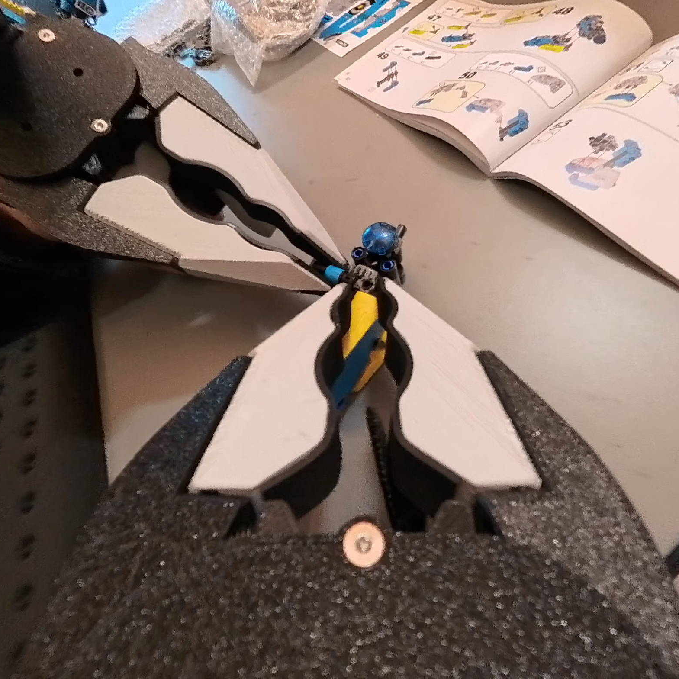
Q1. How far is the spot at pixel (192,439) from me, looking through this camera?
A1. 0.076 m

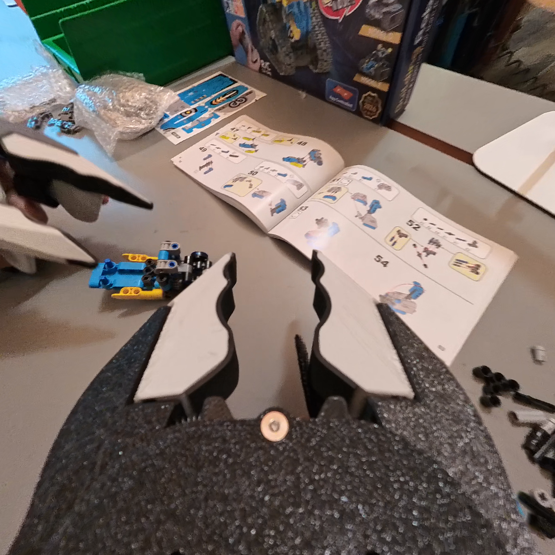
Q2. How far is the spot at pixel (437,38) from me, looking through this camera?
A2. 1.372 m

